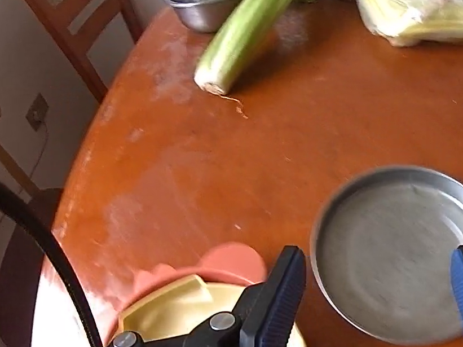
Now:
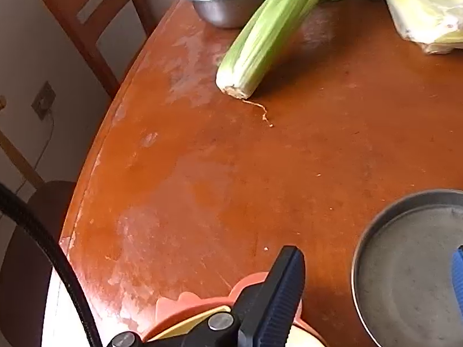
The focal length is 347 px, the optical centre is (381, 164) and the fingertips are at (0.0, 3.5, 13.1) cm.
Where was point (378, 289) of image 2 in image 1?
[339, 260]
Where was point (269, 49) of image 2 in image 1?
[244, 48]
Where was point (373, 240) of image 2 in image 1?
[335, 214]
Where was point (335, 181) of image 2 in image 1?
[303, 164]
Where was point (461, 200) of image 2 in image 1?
[422, 176]
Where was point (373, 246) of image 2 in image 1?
[334, 220]
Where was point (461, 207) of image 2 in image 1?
[423, 184]
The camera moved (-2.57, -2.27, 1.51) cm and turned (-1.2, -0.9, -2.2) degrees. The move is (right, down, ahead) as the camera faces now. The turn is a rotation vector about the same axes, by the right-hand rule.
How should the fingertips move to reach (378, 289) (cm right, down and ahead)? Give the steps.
Same point in image 1: (339, 260)
Lens distortion: small
Without the rotation = (339, 260) rotated by (1.2, 0.9, 2.2) degrees = (341, 250)
Shift in y = 250 - 289 = -39 px
Pixels from centre = 250 - 164 = 86 px
Depth = (focal length * move down - pixels from centre * move ahead) / shift = (347 * (-2.27) - 86 * 1.51) / (-39) = (-787.69 - 129.86) / (-39) = -917.55 / (-39) = 23.5 cm
Right of the camera ≈ -0.2 cm
Down from the camera ≈ 8.9 cm
From the fingertips = (right, down, depth) - fingertips = (-0.2, 8.9, 23.5) - (0.0, 3.5, 13.1) = (-0.2, 5.4, 10.4) cm
If I closed now, would that point be between the fingertips? no
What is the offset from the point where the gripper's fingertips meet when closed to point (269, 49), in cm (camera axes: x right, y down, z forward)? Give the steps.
Same point in image 1: (244, 48)
Lens distortion: too large to triangulate
Estimated depth ≈ 31.2 cm
Right of the camera ≈ -10.8 cm
Down from the camera ≈ -11.1 cm
From the fingertips = (right, down, depth) - fingertips = (-10.8, -11.1, 31.2) - (0.0, 3.5, 13.1) = (-10.8, -14.6, 18.1) cm
If I closed now, would that point be between the fingertips? no
